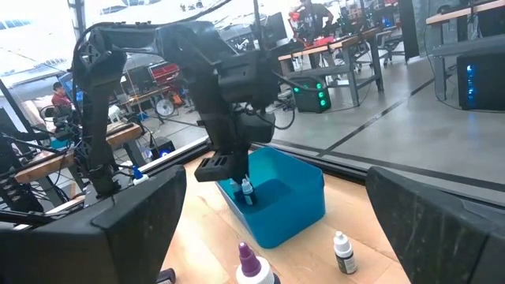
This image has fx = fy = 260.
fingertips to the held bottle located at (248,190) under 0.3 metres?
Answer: no
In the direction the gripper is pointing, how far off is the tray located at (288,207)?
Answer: about 195 millimetres
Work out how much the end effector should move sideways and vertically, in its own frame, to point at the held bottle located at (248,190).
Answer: 17 millimetres to the left, 192 millimetres down
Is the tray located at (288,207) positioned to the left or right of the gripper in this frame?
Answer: right
